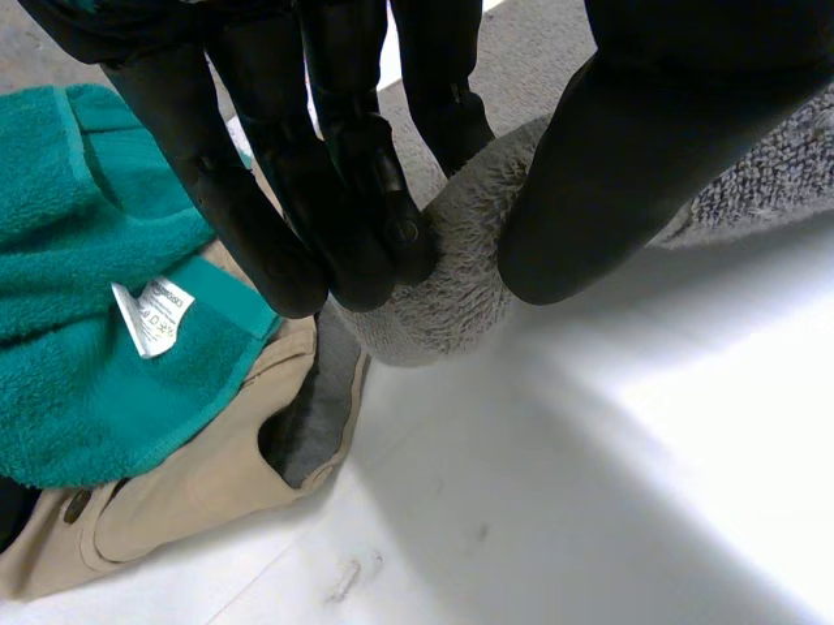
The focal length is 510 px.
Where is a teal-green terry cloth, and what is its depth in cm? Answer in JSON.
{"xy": [65, 327], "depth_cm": 26.2}
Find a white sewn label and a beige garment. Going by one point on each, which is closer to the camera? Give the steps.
White sewn label: at (151, 314), depth ≈ 27.3 cm
Beige garment: at (197, 483), depth ≈ 19.2 cm
Depths: 19.2 < 27.3
Closer: beige garment
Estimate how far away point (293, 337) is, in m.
0.247
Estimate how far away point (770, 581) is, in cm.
13.7
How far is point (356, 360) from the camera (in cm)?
23.3
